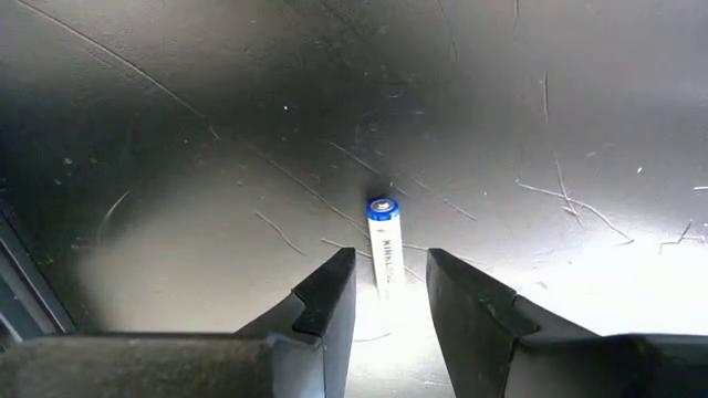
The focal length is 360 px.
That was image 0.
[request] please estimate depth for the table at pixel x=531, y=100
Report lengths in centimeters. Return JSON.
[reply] {"result_cm": 10.7}
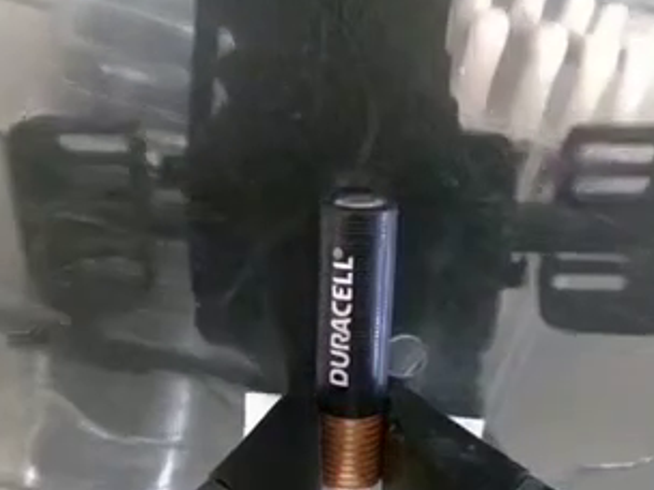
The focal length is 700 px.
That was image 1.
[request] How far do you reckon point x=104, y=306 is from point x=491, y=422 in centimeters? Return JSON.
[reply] {"result_cm": 6.4}
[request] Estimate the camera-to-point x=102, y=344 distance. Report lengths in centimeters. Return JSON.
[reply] {"result_cm": 10.9}
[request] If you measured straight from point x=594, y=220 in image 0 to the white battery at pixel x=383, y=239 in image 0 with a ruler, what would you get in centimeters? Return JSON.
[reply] {"result_cm": 8.3}
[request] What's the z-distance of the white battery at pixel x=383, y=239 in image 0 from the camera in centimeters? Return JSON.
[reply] {"result_cm": 11.7}
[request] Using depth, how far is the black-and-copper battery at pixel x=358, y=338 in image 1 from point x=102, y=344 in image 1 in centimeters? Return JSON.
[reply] {"result_cm": 4.3}
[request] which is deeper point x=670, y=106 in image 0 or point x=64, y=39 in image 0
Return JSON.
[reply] {"result": "point x=670, y=106 in image 0"}
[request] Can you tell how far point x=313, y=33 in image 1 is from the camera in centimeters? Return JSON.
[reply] {"result_cm": 9.4}
